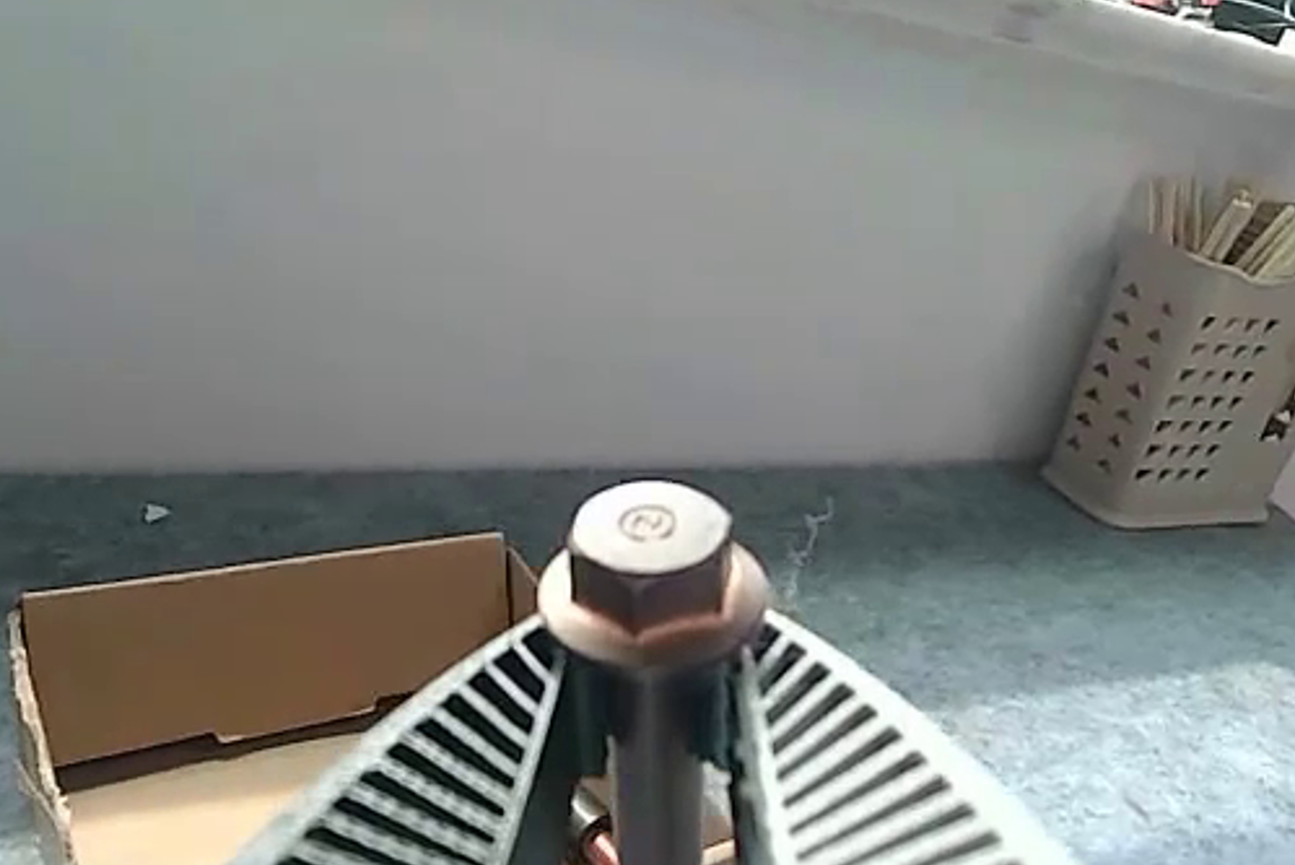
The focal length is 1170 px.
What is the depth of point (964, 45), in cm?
55.4
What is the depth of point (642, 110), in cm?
50.3
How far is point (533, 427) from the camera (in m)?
0.56
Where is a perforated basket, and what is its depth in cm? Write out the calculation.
Pixel: (1205, 351)
Opposite edges: (1156, 523), (1245, 277)
Size in pixels = √((1245 - 1156)² + (523 - 277)²) = 262 px
Physical size ≈ 15.0 cm
Depth = focal length · physical size / size in pixels = 1170 · 15.0 / 262 = 67.0 cm
